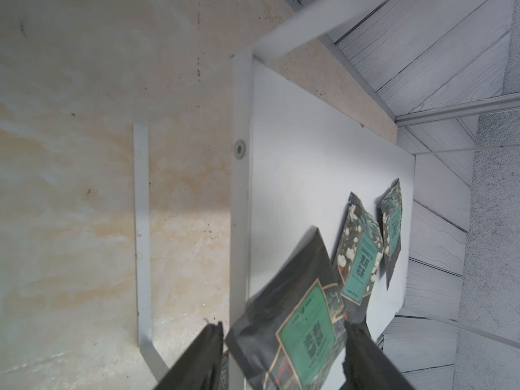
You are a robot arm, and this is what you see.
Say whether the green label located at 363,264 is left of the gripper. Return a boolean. False
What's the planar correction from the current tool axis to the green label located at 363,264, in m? Right by 0.068 m / down by 0.027 m.
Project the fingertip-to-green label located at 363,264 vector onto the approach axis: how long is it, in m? Approx. 0.072 m.
